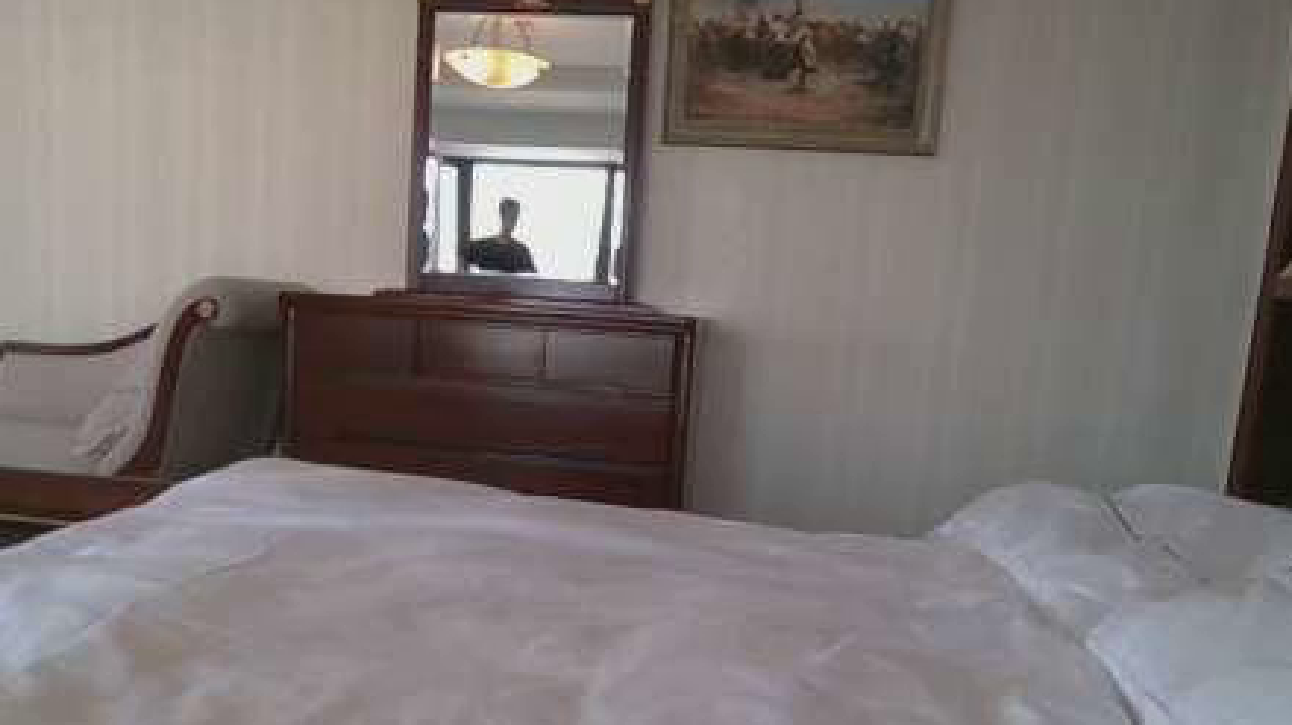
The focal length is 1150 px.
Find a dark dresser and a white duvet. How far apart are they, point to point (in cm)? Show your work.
Dark dresser: pixel (535, 397), depth ~ 313.0 cm
White duvet: pixel (582, 691), depth ~ 82.2 cm
Gap in the image plane ~ 46.6 cm
Depth gap = 313.0 - 82.2 = 230.8 cm
Total distance = sqrt(gap in the image plane**2 + depth gap**2) = sqrt(46.6**2 + 230.8**2) = 235.5 cm
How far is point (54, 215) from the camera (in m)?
3.77
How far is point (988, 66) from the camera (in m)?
3.25
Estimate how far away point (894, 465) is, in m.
3.48
